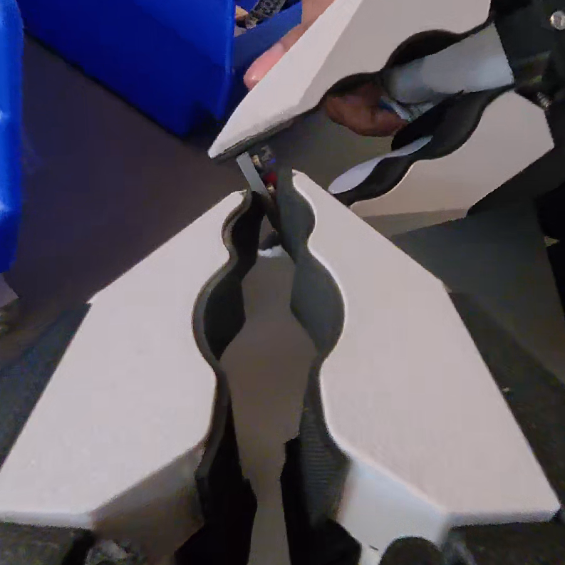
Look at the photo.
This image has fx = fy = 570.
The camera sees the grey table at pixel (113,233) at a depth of 22.6 centimeters.
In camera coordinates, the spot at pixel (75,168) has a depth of 23.8 centimeters.
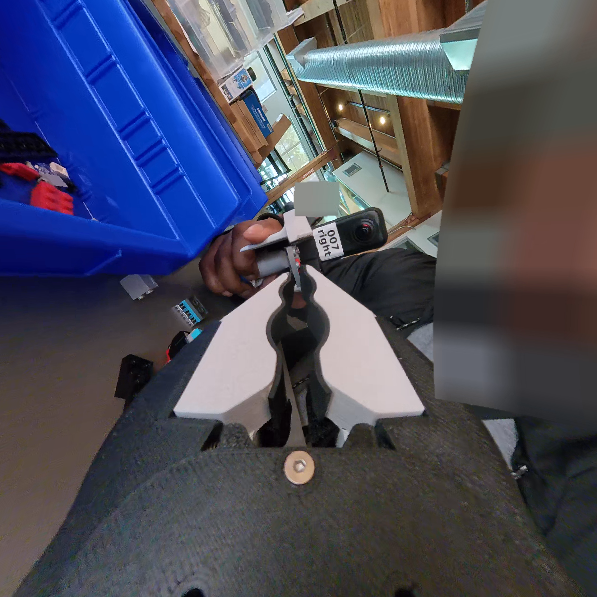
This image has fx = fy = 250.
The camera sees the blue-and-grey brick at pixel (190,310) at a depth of 22.9 centimeters.
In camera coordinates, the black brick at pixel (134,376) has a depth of 14.2 centimeters.
